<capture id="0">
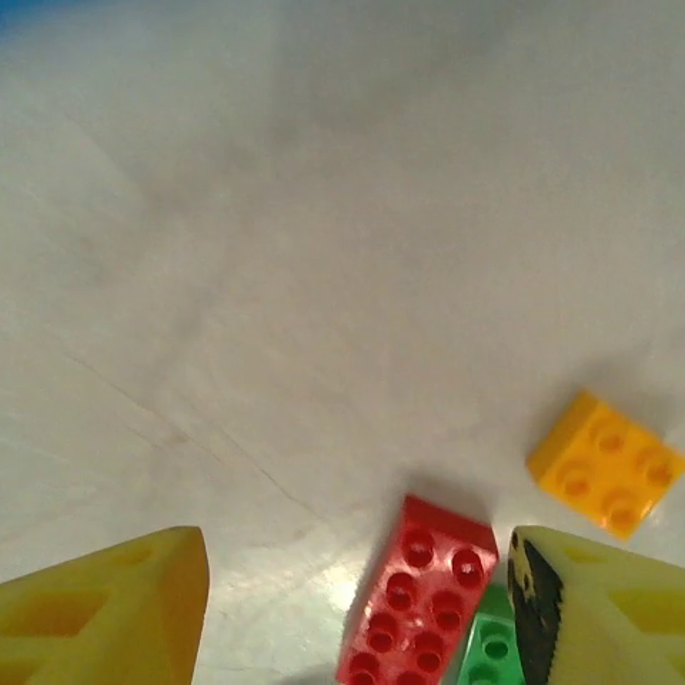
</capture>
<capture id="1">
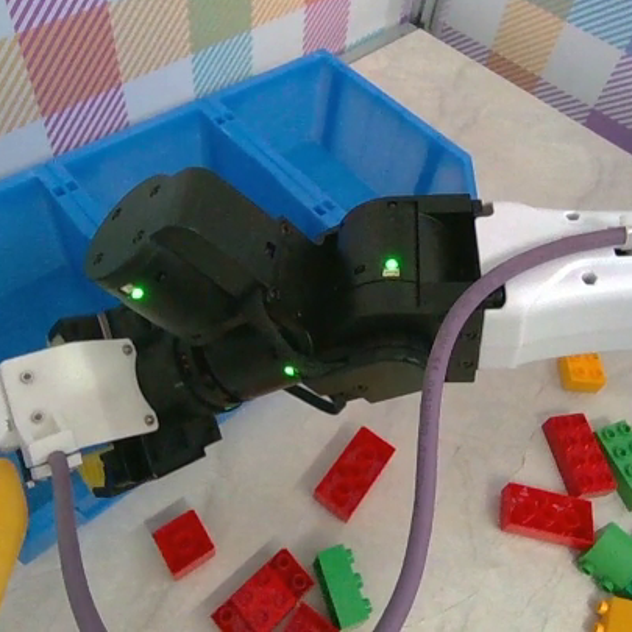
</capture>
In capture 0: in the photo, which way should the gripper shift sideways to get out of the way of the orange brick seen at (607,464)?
left
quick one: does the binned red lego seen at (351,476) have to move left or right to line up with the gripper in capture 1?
left
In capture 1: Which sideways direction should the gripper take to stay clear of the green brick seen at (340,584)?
left
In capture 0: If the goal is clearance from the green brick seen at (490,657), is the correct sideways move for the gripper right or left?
left
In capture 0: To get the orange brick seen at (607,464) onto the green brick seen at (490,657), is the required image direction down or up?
down
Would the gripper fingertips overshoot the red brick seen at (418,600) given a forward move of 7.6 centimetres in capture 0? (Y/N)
Y
